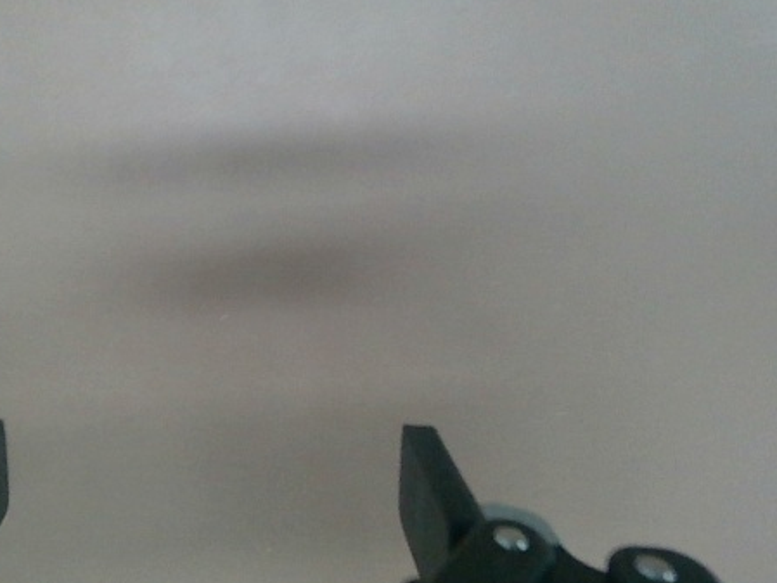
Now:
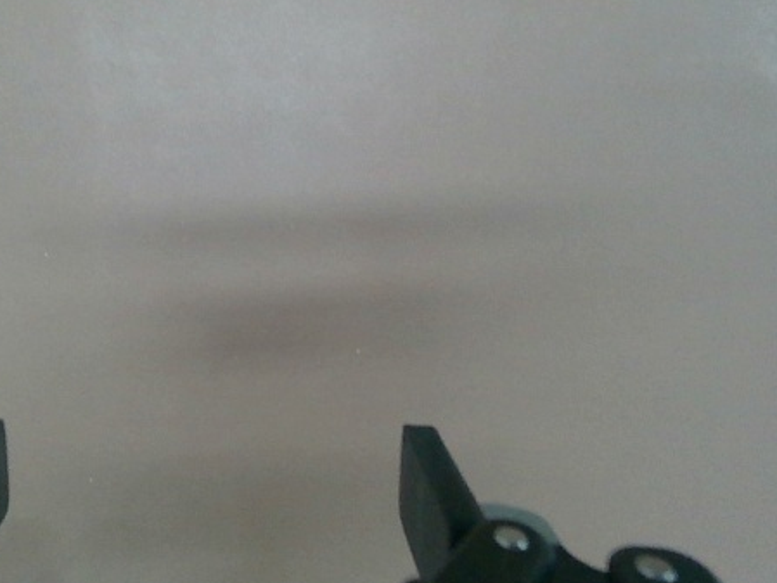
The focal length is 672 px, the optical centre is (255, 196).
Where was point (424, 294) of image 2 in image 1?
[644, 352]
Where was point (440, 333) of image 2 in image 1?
[659, 392]
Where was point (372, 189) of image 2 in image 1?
[593, 240]
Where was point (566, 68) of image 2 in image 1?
out of view
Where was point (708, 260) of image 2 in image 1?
out of view
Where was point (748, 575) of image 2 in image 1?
out of view
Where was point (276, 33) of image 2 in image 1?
[492, 69]
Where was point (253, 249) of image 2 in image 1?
[458, 307]
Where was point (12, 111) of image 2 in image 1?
[192, 159]
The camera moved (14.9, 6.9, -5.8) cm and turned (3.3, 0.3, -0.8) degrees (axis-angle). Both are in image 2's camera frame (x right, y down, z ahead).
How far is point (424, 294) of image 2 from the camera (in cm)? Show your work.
Same point in image 1: (644, 352)
Lens distortion: small
Without the rotation = (644, 352) rotated by (-3.3, -0.3, 0.8) degrees = (643, 398)
Disparity in x = 643 - 424 = 219 px
Pixels from centre = 643 - 255 = 388 px
Depth = (focal length × move right - pixels from centre × move ahead) / disparity = (672 × 14.9 - 388 × (-5.8)) / 219 = (10012.8 - (-2250.4)) / 219 = 12263.2 / 219 = 56.0 cm
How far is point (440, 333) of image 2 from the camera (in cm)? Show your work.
Same point in image 1: (659, 392)
Lens distortion: small
Without the rotation = (659, 392) rotated by (-3.3, -0.3, 0.8) degrees = (659, 440)
Disparity in x = 659 - 440 = 219 px
Pixels from centre = 659 - 255 = 404 px
Depth = (focal length × move right - pixels from centre × move ahead) / disparity = (672 × 14.9 - 404 × (-5.8)) / 219 = (10012.8 - (-2343.2)) / 219 = 12356 / 219 = 56.4 cm
